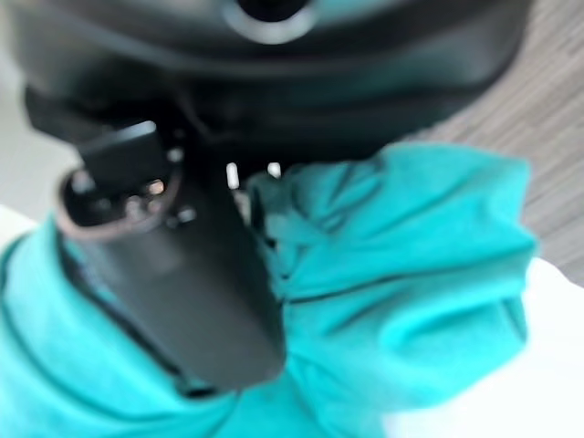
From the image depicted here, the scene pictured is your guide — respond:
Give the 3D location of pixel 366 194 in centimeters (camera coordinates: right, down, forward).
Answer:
(2.4, -1.0, 8.6)

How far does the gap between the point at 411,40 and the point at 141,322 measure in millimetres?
83

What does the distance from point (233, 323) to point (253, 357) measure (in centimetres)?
1.8

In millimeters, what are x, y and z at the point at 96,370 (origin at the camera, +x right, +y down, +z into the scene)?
(-65, 47, 91)

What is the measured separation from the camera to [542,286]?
226 millimetres

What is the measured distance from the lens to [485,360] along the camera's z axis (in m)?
0.096

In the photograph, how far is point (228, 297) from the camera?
72mm

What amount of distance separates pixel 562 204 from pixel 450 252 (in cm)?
95.3

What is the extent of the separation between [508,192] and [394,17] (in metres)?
0.074

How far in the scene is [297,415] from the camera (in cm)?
12.6

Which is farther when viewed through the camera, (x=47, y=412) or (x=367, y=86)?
(x=47, y=412)

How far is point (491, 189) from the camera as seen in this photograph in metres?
0.086

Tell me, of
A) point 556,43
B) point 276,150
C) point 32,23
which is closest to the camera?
point 32,23

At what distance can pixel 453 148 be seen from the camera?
0.294 ft

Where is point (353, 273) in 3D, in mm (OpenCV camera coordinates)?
(22, 16, 96)

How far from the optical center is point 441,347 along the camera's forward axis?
9.6 cm

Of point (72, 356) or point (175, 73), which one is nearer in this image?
point (175, 73)

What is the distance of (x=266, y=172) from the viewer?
0.085m

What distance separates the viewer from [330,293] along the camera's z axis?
99mm

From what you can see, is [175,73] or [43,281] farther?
[43,281]

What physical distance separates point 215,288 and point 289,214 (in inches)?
1.24

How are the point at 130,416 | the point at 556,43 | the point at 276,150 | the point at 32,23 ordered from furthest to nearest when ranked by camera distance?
the point at 556,43, the point at 130,416, the point at 276,150, the point at 32,23

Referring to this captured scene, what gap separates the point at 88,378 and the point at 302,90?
0.363ft
